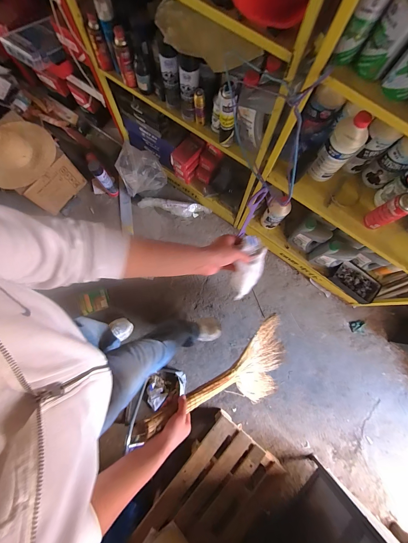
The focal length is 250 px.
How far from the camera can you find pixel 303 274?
4.433 feet

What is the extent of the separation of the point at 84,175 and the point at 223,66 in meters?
1.094

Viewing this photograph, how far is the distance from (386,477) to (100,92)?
2.205 metres

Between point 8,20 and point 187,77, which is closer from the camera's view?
point 187,77

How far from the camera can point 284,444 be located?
117.3 centimetres

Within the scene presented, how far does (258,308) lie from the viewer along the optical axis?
1.320m

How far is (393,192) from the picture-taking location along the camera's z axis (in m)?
0.776

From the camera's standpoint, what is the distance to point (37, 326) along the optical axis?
9.61 inches

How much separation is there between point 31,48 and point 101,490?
1475mm

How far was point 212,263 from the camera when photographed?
0.457 metres

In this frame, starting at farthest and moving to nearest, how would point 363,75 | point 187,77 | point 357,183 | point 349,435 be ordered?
point 349,435 > point 357,183 > point 187,77 > point 363,75

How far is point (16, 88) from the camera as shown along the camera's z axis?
152.3 cm

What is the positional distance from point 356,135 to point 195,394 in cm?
81.6

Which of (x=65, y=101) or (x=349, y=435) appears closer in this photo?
(x=349, y=435)

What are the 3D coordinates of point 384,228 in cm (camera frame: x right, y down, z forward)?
(62.9, -14.9, 85.4)

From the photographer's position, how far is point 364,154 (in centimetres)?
78.0

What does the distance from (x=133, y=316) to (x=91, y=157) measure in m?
0.952

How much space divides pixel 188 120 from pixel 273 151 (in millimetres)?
370

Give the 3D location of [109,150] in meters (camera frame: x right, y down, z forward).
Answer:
(-0.581, -0.747, 1.508)

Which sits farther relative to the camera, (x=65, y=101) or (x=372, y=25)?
(x=65, y=101)

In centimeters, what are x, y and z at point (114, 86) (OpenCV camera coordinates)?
(-37.8, -78.0, 103.4)

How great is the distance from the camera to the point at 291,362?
1.270 metres

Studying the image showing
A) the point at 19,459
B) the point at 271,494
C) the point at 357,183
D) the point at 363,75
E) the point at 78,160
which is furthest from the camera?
the point at 78,160
